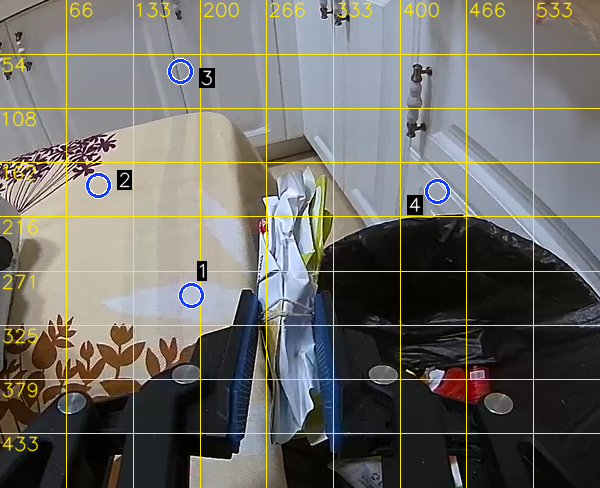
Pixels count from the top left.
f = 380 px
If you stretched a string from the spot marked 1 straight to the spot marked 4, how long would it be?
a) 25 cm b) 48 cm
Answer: b
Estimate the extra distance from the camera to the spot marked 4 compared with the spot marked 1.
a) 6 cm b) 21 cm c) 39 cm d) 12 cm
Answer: c
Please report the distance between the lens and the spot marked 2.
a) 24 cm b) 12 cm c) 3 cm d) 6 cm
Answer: a
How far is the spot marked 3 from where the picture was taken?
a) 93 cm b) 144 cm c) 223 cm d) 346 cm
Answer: a
